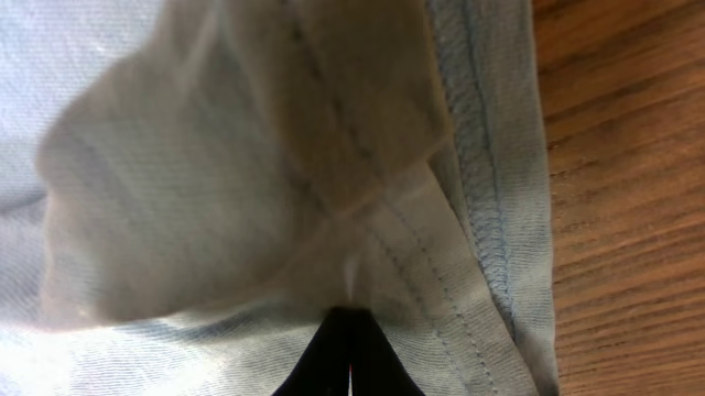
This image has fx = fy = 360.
What's the camera's distance to the spot at pixel (149, 352)? Measure in centimeters. 11 centimetres.
Could you estimate how far the spot at pixel (438, 216) is from the camera? Measure in centimeters. 8 centimetres.
How far do you reckon the spot at pixel (198, 221) is from the spot at pixel (568, 209)? Measure in centimeters. 8 centimetres.
What depth does the camera see the spot at pixel (649, 118) at? Measure in centimeters. 6 centimetres.
distance the spot at pixel (149, 352) and the spot at pixel (438, 216)
Measure in centimeters. 10 centimetres.
